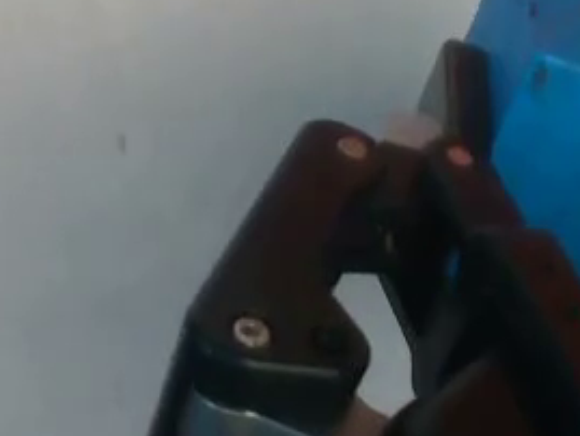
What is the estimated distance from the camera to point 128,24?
14.40 inches

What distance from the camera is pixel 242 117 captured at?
0.38m

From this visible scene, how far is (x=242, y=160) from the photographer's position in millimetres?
387

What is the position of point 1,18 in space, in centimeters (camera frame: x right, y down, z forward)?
(-7.7, -5.3, 36.6)

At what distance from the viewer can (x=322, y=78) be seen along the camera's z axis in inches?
14.69

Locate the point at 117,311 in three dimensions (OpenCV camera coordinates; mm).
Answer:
(-53, 29, 413)

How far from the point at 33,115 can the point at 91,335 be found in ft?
0.25

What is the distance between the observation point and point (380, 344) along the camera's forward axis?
41.2cm

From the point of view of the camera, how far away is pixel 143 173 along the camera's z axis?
0.39 m

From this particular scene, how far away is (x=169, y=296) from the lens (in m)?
0.41

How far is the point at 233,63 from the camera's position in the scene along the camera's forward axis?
37.1cm

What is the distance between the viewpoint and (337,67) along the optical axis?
372mm

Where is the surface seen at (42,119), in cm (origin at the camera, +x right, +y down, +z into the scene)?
(-6.9, -2.7, 38.1)

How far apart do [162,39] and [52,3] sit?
1.17 inches
